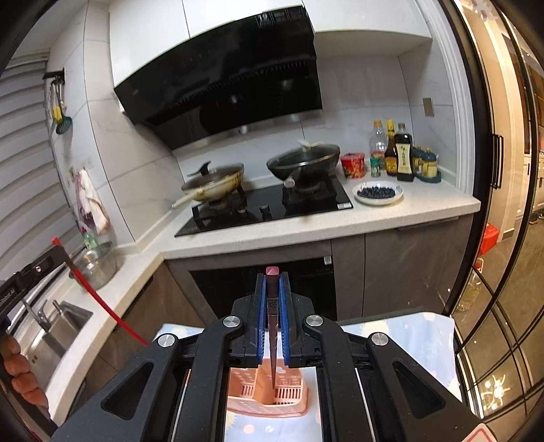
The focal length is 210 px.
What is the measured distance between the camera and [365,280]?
755 mm

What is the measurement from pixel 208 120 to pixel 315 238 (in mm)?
813

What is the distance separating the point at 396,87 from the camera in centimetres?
82.9

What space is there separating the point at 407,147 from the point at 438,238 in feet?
1.337

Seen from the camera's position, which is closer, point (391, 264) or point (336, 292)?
point (391, 264)

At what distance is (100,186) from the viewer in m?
0.688

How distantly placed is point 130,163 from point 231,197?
556 mm

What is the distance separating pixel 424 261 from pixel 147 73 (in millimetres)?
1393

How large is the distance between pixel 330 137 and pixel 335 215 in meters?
0.572

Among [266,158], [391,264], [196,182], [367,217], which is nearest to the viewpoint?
[367,217]

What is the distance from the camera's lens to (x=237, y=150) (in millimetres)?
1140

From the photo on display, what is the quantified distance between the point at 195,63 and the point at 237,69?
6.85 inches

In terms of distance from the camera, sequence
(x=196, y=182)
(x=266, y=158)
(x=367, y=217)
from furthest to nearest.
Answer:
(x=266, y=158), (x=196, y=182), (x=367, y=217)

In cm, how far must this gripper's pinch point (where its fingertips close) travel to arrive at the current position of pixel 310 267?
64.6

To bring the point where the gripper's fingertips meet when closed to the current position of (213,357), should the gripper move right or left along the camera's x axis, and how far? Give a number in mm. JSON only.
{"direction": "left", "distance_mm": 20}

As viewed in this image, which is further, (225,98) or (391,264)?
(225,98)

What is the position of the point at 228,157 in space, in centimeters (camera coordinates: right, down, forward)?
(-26.2, -41.5, 116.7)

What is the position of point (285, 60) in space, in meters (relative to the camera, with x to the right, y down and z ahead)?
(0.048, -0.640, 0.615)

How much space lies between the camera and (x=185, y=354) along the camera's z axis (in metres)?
0.063

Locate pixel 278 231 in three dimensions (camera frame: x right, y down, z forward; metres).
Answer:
(0.018, 0.008, 0.707)

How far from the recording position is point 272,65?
0.645 meters

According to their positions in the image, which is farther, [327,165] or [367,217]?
[327,165]

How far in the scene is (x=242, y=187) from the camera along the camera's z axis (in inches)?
47.29

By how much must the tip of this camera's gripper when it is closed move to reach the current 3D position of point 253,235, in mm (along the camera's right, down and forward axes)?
(-70, -12, 594)

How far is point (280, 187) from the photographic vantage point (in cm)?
108.5

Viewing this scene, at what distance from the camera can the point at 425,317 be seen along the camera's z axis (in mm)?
335

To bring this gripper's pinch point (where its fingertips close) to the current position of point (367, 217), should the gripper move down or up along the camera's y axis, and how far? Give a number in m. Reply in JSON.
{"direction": "up", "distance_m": 0.072}
